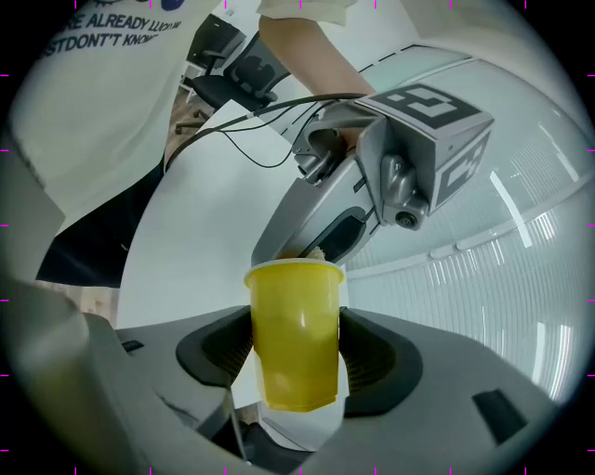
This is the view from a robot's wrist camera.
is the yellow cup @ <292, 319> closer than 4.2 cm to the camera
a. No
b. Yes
a

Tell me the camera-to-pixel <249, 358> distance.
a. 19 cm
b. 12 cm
a

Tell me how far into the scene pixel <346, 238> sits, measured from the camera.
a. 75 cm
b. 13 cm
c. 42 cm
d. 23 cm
b

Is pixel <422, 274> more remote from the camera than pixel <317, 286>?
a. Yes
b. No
a

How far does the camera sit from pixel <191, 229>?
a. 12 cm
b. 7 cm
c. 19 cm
c

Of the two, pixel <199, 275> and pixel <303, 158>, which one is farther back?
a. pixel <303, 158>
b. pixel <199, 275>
b

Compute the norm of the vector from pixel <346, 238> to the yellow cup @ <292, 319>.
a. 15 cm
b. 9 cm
b

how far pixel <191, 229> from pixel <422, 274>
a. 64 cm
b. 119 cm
a

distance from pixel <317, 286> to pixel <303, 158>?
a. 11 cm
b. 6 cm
a

